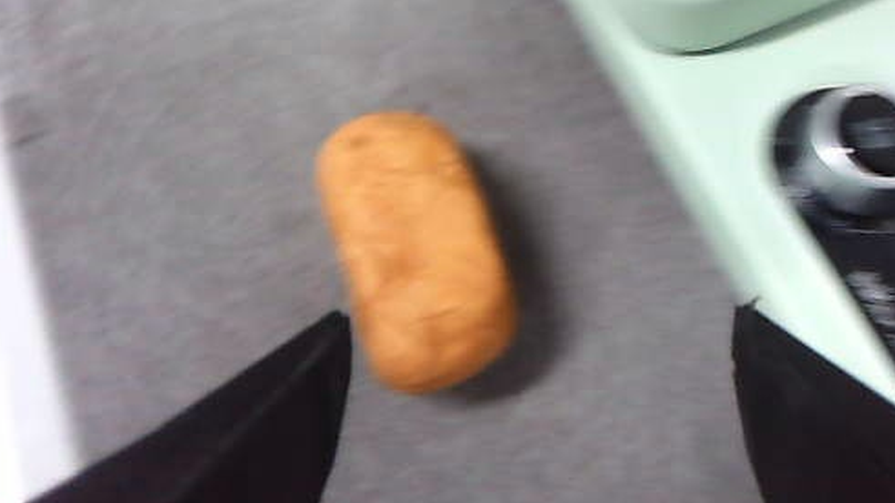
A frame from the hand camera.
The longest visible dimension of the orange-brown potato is 8.8 cm.
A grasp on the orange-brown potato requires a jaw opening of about 4.6 cm.
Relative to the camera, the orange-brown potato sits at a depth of 24.0 cm.
